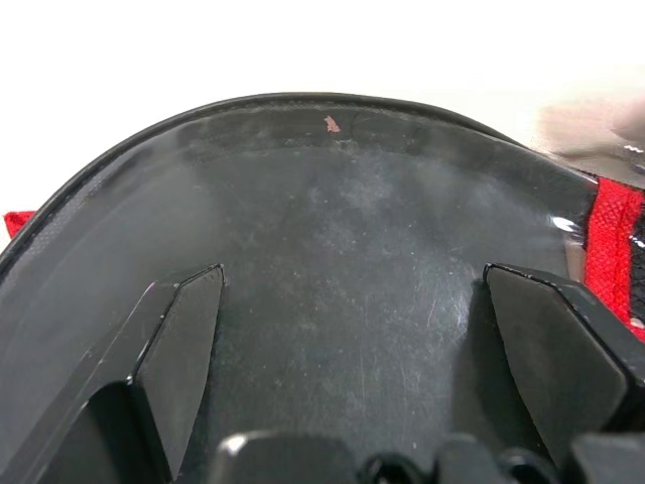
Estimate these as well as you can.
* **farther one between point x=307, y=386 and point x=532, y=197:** point x=532, y=197
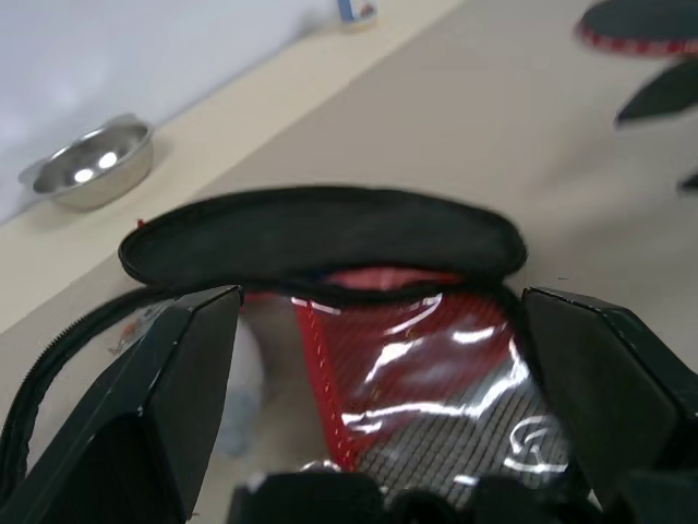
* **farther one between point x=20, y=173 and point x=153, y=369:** point x=20, y=173
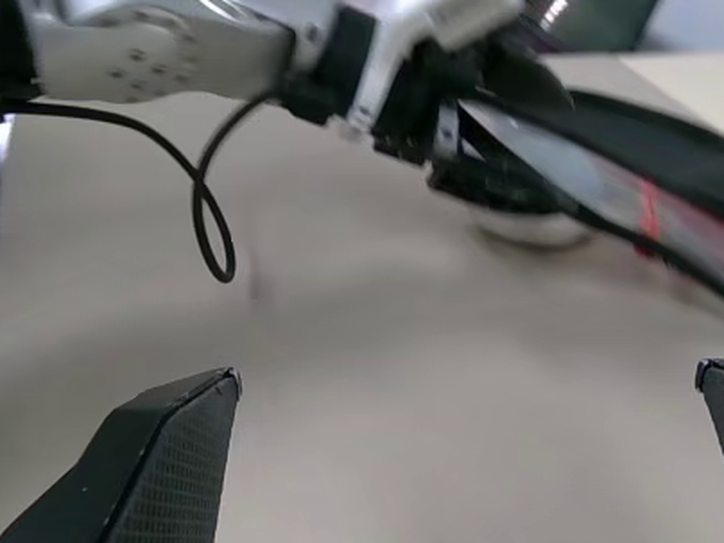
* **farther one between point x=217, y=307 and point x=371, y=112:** point x=217, y=307
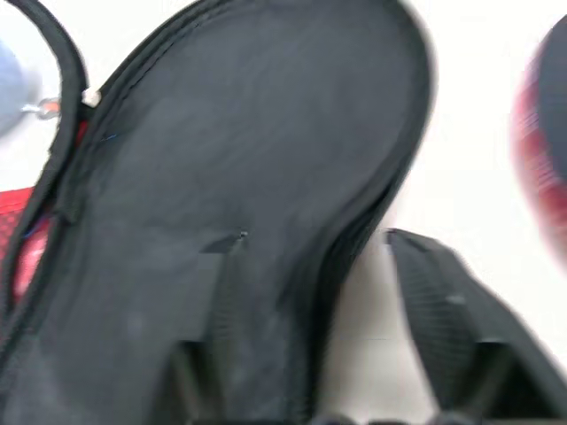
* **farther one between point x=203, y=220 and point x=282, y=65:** point x=282, y=65
